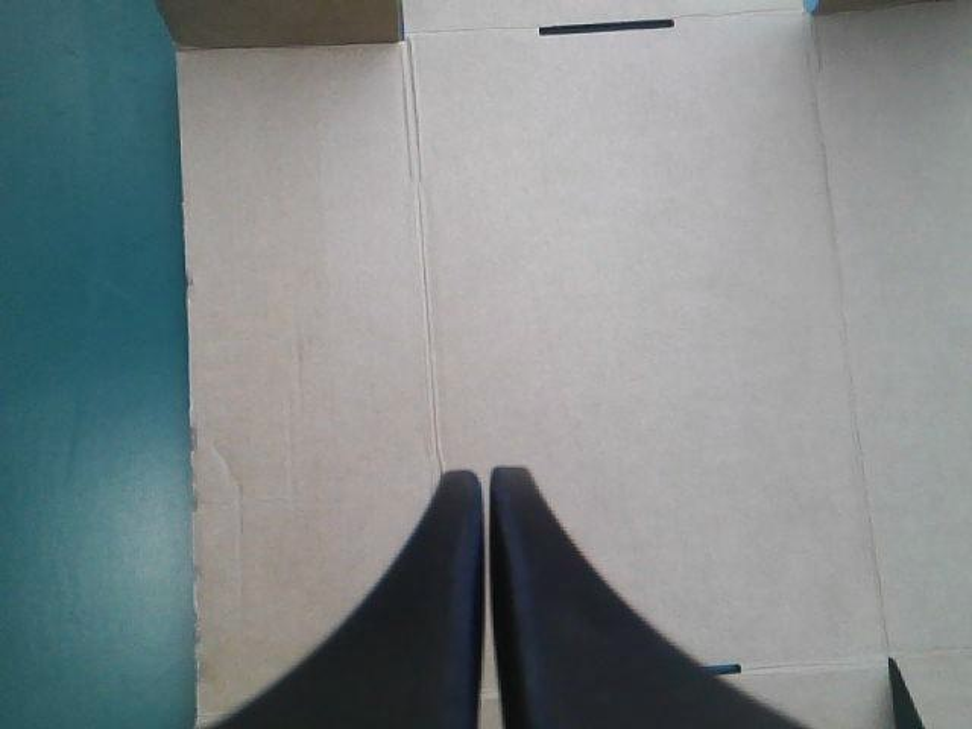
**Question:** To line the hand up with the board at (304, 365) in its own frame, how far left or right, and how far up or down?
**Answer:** Move the gripper 3.0 inches left and 2.3 inches down.

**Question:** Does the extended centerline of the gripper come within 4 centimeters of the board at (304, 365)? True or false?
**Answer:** False.

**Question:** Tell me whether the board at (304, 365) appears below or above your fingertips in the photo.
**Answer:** In the photo, the board at (304, 365) is above the fingertips.

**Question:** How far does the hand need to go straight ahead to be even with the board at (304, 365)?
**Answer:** I'd say 7.7 inches.

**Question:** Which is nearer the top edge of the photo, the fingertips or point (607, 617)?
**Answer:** The fingertips are closer to the top edge than point (607, 617).

